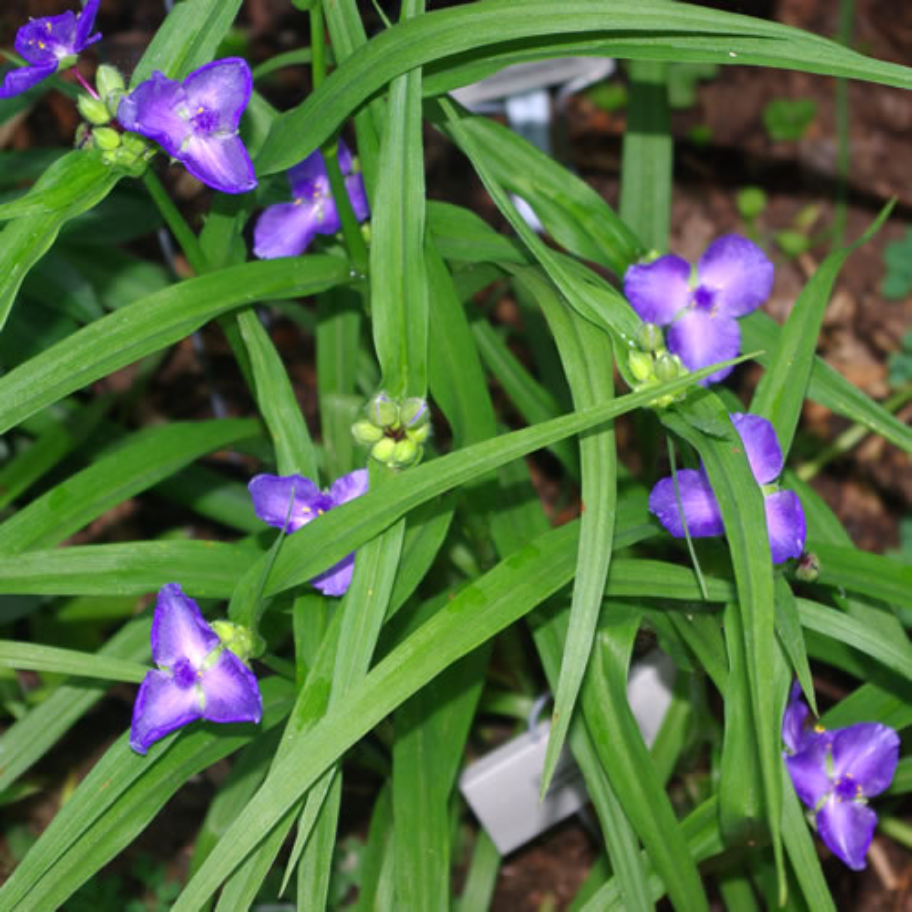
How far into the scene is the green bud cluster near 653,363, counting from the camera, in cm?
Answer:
I'd say 52.7 centimetres.
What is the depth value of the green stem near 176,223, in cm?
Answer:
Somewhere near 56.8 centimetres.
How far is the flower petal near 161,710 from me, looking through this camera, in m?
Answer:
About 0.519 metres.
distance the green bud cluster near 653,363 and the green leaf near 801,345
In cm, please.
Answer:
I'd say 7.8 centimetres.
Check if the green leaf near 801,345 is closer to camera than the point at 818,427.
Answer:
yes
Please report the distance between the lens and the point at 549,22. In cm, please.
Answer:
53.4 centimetres or so.
